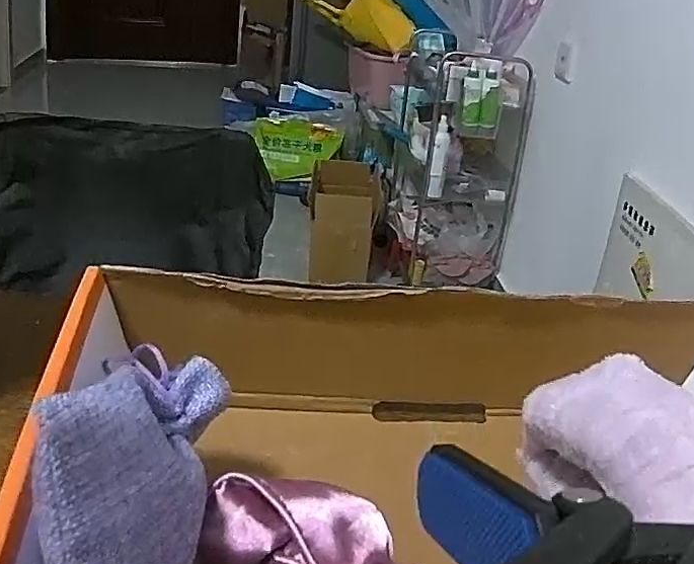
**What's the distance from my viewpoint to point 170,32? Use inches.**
~169.4 inches

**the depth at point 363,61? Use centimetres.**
~249.8 centimetres

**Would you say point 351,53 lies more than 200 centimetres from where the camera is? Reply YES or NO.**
YES

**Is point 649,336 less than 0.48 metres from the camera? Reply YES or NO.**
YES

